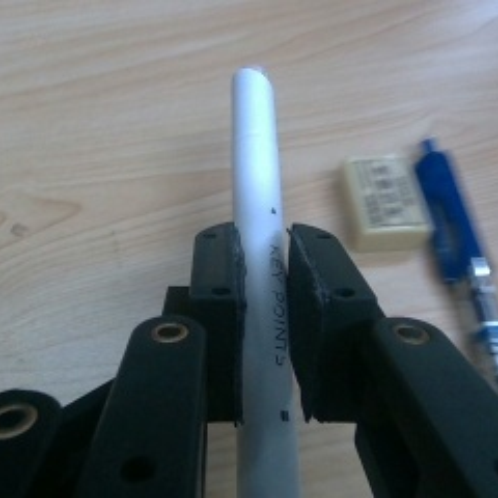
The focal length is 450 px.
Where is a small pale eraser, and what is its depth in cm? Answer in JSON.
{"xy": [382, 191], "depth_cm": 14.8}
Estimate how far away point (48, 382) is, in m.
0.127
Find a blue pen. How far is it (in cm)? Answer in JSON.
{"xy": [463, 262], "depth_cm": 14.0}
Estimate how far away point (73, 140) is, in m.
0.175
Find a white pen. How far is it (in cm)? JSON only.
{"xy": [266, 430], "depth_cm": 9.1}
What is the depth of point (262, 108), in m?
0.143
